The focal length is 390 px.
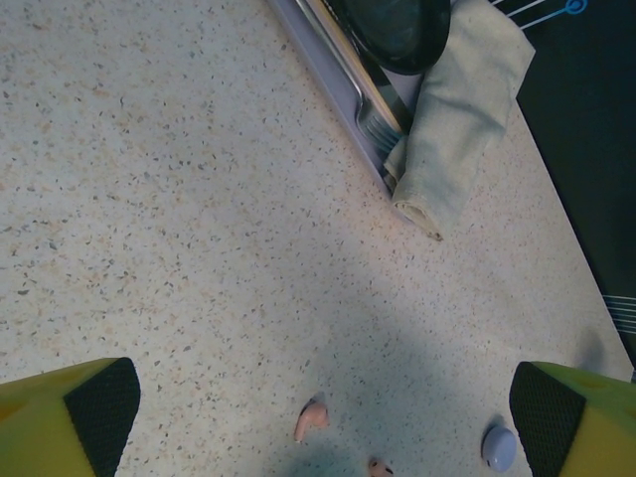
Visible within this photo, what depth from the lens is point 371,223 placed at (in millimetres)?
332

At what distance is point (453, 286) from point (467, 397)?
0.13 meters

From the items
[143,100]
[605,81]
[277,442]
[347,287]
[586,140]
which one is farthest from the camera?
[586,140]

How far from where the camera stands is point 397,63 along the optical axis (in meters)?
0.32

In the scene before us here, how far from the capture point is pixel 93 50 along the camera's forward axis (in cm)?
20.8

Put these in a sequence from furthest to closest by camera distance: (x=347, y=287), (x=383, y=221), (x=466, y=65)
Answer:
(x=466, y=65) → (x=383, y=221) → (x=347, y=287)

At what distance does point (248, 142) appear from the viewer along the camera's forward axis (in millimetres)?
263

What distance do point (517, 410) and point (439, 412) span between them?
0.34 metres

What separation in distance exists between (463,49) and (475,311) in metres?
0.27

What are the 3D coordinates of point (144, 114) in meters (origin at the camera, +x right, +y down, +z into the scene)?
(-0.101, -0.072, 0.224)

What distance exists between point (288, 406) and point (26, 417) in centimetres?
24.4

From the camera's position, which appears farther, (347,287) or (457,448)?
(457,448)

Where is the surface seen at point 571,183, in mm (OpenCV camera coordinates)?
(351, -75, 530)

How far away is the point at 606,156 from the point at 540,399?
1.699 ft

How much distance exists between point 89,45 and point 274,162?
126mm

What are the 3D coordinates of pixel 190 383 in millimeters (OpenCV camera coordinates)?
(-80, 91, 242)

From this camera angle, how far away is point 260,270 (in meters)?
0.27

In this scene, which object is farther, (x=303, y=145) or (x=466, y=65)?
(x=466, y=65)

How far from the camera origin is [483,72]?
0.37m

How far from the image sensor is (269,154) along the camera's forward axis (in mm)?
273

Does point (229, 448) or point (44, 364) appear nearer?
point (44, 364)

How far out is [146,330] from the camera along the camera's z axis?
8.91 inches

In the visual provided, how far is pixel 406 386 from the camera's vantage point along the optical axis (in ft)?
1.19
